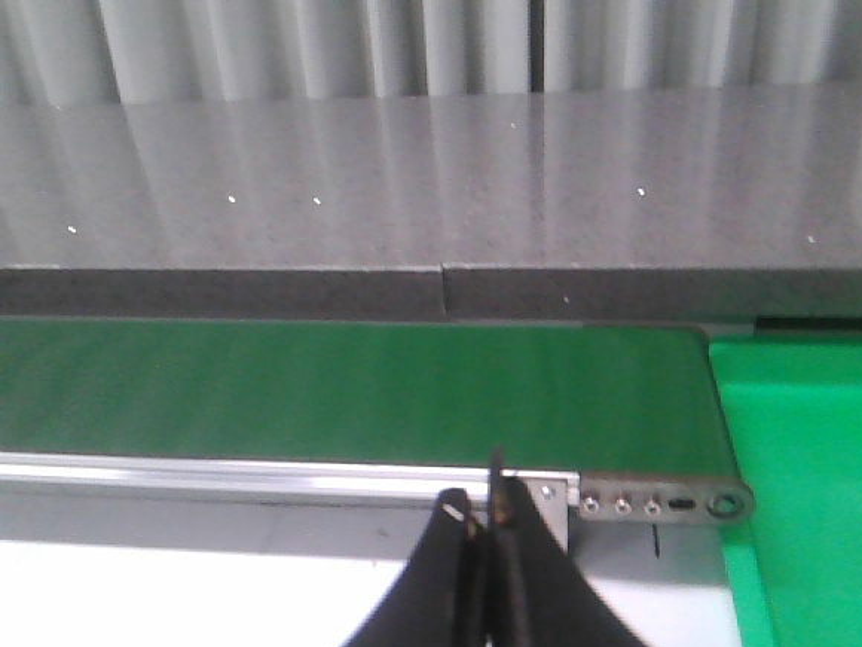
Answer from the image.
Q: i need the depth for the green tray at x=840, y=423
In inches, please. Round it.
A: Estimated at 19 inches.
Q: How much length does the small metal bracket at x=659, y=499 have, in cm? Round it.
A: It measures roughly 8 centimetres.
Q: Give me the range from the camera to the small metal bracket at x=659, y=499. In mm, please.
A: About 355 millimetres from the camera.
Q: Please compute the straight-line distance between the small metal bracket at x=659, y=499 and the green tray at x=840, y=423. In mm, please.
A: That's roughly 209 millimetres.
